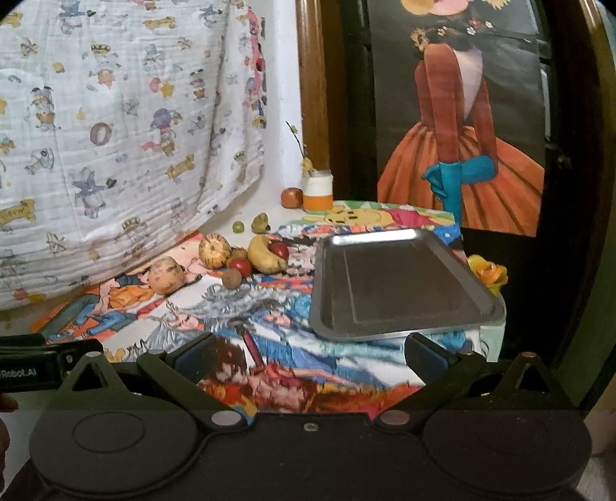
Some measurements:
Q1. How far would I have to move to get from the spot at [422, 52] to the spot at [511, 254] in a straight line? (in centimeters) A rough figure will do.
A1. 74 cm

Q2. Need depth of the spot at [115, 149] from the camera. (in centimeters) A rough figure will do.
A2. 32 cm

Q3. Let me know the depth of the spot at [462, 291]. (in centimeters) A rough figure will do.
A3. 31 cm

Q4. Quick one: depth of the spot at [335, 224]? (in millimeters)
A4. 627 mm

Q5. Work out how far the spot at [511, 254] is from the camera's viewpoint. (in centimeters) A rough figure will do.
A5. 82 cm

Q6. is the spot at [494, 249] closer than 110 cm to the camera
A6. yes

